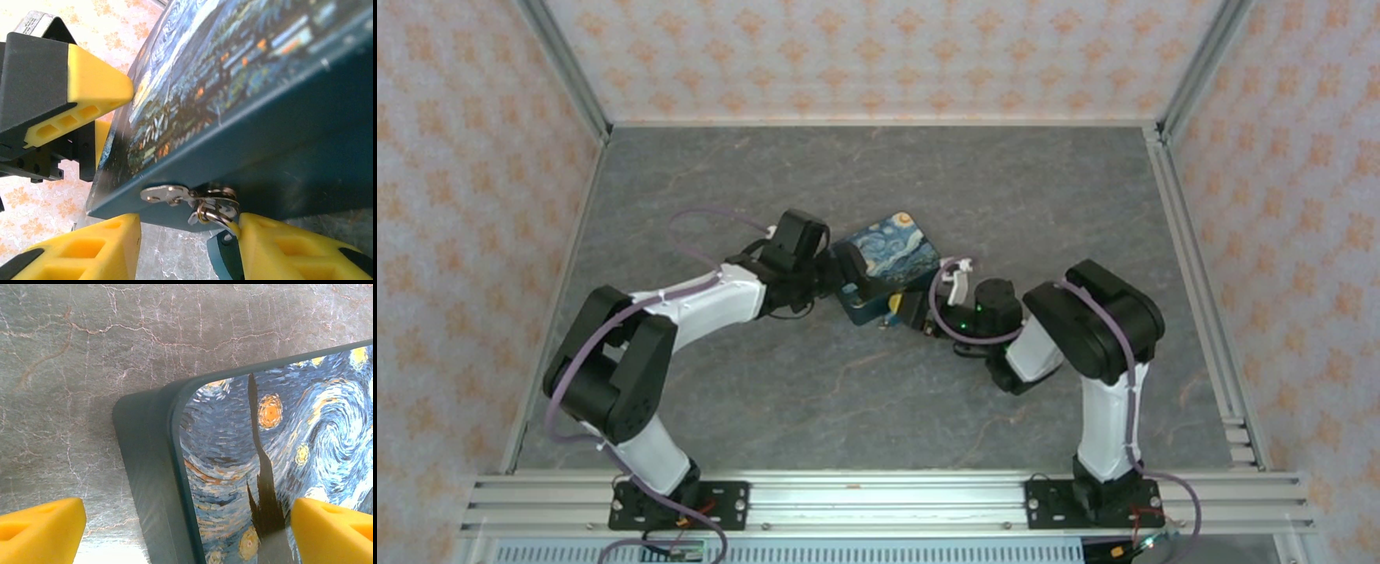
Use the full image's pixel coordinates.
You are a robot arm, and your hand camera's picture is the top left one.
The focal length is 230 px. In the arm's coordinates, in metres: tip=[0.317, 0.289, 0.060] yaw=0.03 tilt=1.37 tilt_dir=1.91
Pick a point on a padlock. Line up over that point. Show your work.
Padlock: at (223, 260)
Going straight down, the gripper lands at: (189, 223)
Gap right in the picture ≈ -0.008 m (as if seen from straight overhead; perspective puts the point's pixel right of the landing spot)
Gap up in the picture ≈ -0.009 m
Picture right, in the arm's axes = (cos(yaw), sin(yaw)) = (cos(0.03), sin(0.03)) = (1.000, 0.030)
Picture up, in the arm's axes = (-sin(yaw), cos(yaw)) = (-0.030, 1.000)
Move = gap right × picture right + gap up × picture up = -0.008 × (1.000, 0.030) + (-0.009) × (-0.030, 1.000) = (-0.008, -0.009) m
Goal = tip + move = (0.317, 0.289) + (-0.008, -0.009) = (0.309, 0.280) m
Length of the move = √((-0.008)² + (-0.009)²) = 0.012 m
Lined up already (within 0.02 m)? 0.012 < 0.02, so yes
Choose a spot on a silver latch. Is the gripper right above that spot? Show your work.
Silver latch: at (166, 193)
Going straight down, the gripper lands at: (189, 223)
Gap right in the picture ≈ 0.018 m (as if seen from straight overhead; perspective puts the point's pixel left of the landing spot)
Gap up in the picture ≈ -0.002 m
Picture right, in the arm's axes = (cos(yaw), sin(yaw)) = (cos(0.03), sin(0.03)) = (1.000, 0.030)
Picture up, in the arm's axes = (-sin(yaw), cos(yaw)) = (-0.030, 1.000)
Move = gap right × picture right + gap up × picture up = 0.018 × (1.000, 0.030) + (-0.002) × (-0.030, 1.000) = (0.018, -0.001) m
Goal = tip + move = (0.317, 0.289) + (0.018, -0.001) = (0.335, 0.288) m
Length of the move = √(0.018² + (-0.001)²) = 0.018 m
Lined up (within 0.02 m)? 0.018 < 0.02, so yes
